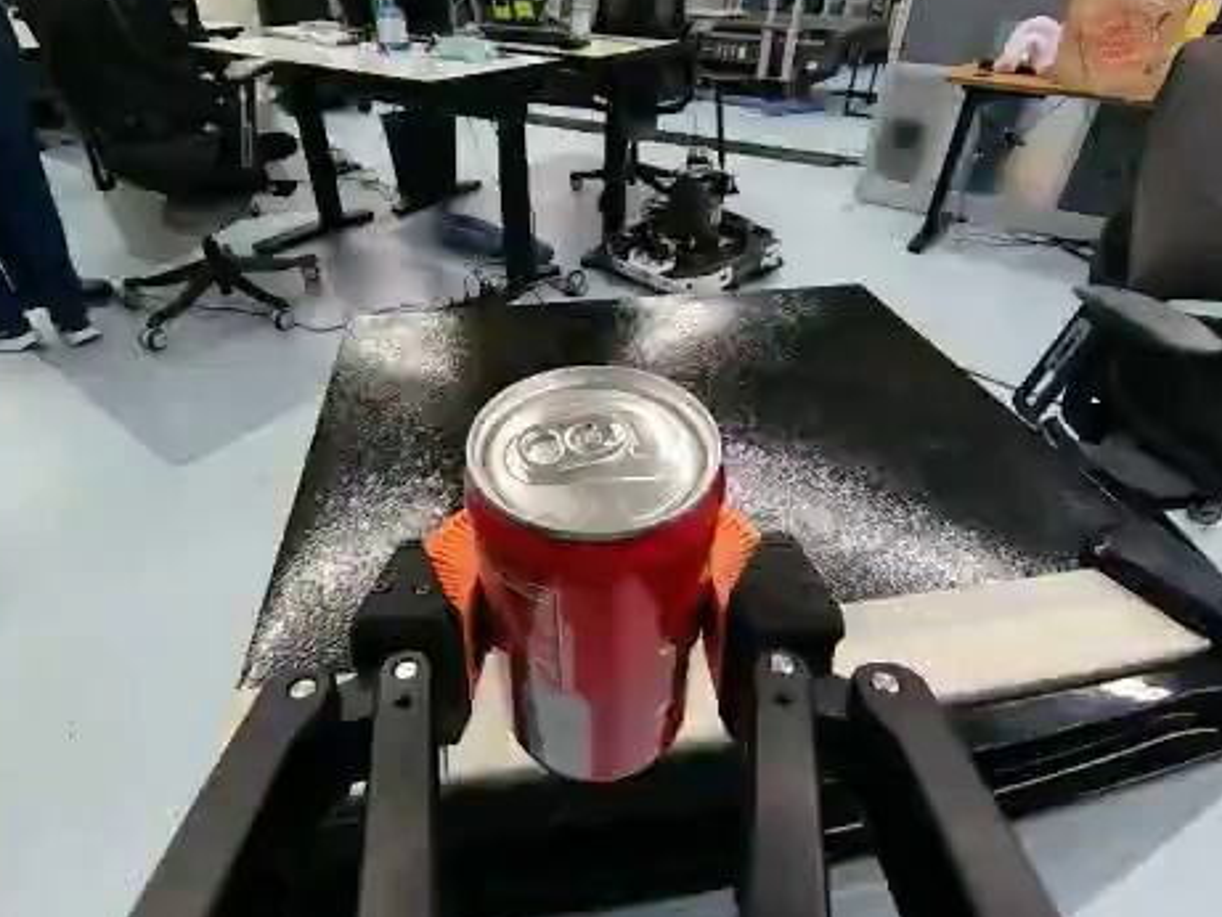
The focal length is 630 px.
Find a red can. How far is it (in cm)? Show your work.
Location: (589, 462)
Endpoints: (481, 573), (706, 573)
Apparent size = 706 - 481 = 225 px
True size ≈ 4.7 cm
Distance from the camera = focal length * true size / apparent size = 630 * 4.7 / 225 = 13.2 cm
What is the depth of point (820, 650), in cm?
12.9
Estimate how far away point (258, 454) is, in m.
1.589
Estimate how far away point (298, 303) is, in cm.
227.8
